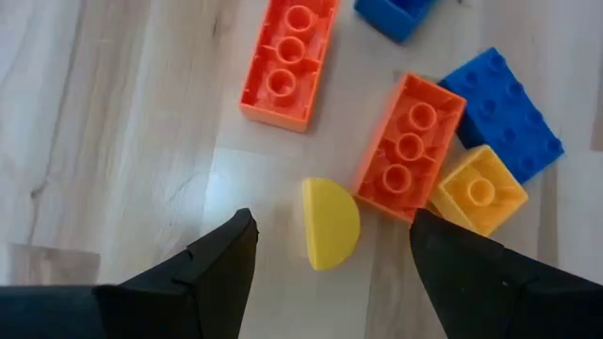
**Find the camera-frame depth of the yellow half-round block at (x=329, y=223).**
124 mm

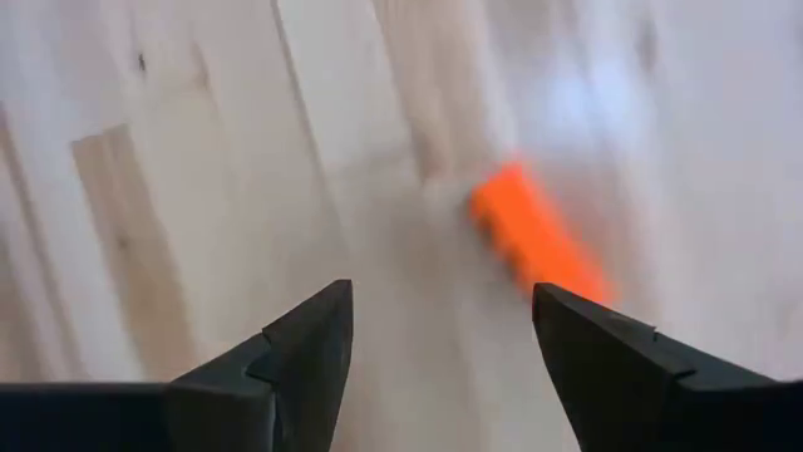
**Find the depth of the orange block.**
174 mm

